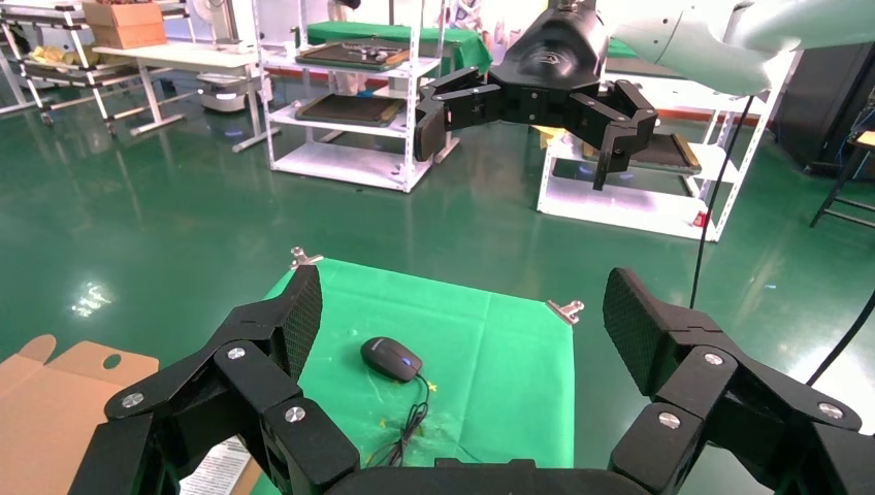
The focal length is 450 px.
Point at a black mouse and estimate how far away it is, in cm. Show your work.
Pixel: (387, 356)
Edge pixels: (365, 342), (415, 375)
Span in pixels = √((415 − 365)² + (375 − 342)²) = 60 px
Actual span ≈ 9.7 cm
Distance = focal length × actual span / span in pixels = 450 × 9.7 / 60 = 72.8 cm
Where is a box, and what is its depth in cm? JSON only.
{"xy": [126, 25], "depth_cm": 273.5}
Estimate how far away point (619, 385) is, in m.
1.585
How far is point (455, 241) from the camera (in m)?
2.280
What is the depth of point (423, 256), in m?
2.158
